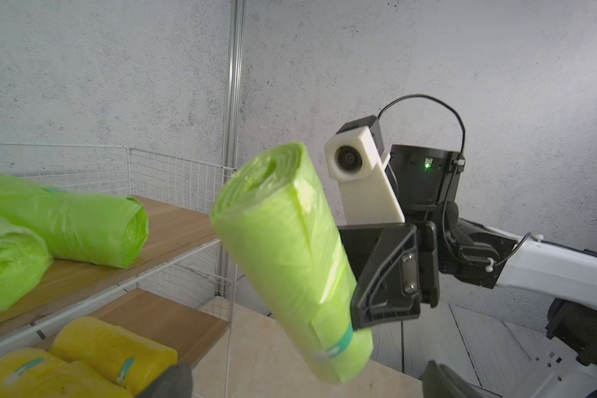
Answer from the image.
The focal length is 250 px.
How far forward, along the gripper's axis, is the green roll at <272, 220> from the tips of the jaws?
Answer: 2.6 centimeters
Where is the floor yellow roll at <130, 359> left-right relative to the gripper fingers, and how far?
Answer: left by 18.0 centimeters
Should the arm shift up or down, in the image from its camera, to be aimed at the green roll at <272, 220>?
Answer: up
need to line the fingers up with the green roll at <272, 220>, which way, left or right?
Answer: left
how far forward must the claw go to be level with the floor yellow roll at <130, 359>
Answer: 12.0 centimeters
